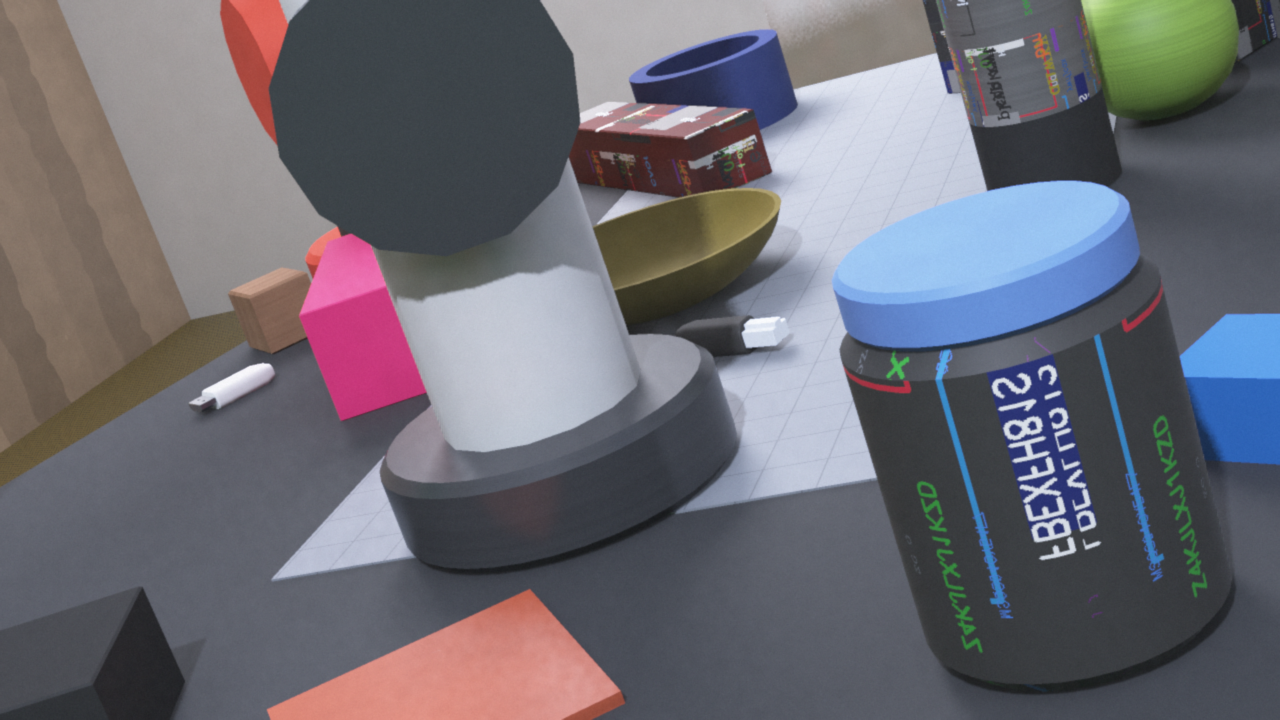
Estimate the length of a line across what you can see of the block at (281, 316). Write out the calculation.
Physical size ≈ 4.1 cm
Edges: (264, 275), (292, 344)
Size in the image = √((292 − 264)² + (344 − 275)²) = 74 px
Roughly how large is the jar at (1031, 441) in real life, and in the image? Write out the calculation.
Physical size ≈ 12.5 cm
Edges: (970, 196), (1092, 685)
Size in the image = √((1092 − 970)² + (685 − 196)²) = 504 px
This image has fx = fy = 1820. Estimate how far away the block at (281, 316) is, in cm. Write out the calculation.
Depth = focal length × physical size / size in the image = 1820 × 4.1 / 74 = 100.8 cm
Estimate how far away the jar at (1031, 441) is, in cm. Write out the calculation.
Depth = focal length × physical size / size in the image = 1820 × 12.5 / 504 = 45.1 cm
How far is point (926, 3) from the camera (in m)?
1.04
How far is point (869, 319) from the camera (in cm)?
42.4
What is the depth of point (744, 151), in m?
1.01
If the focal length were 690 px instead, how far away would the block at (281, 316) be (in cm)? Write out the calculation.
Depth = focal length × physical size / size in the image = 690 × 4.1 / 74 = 38.2 cm
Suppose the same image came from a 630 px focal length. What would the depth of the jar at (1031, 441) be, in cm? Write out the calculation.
Depth = focal length × physical size / size in the image = 630 × 12.5 / 504 = 15.6 cm
